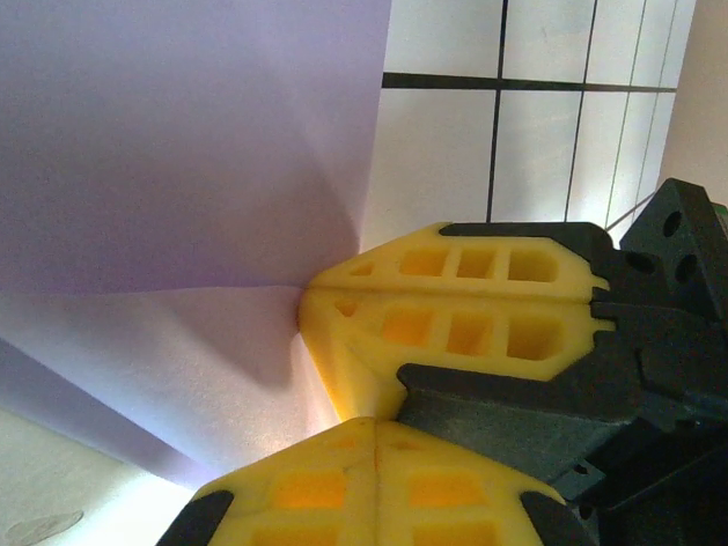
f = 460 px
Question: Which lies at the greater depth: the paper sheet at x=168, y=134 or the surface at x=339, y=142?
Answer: the surface at x=339, y=142

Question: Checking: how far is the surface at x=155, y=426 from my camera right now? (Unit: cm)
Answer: 9.0 cm

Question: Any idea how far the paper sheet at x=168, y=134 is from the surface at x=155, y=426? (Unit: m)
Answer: 0.056 m

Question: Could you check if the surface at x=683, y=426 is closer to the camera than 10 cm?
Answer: yes

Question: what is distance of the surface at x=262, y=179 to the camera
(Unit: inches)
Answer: 3.8 in

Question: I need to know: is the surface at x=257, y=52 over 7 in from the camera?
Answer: no

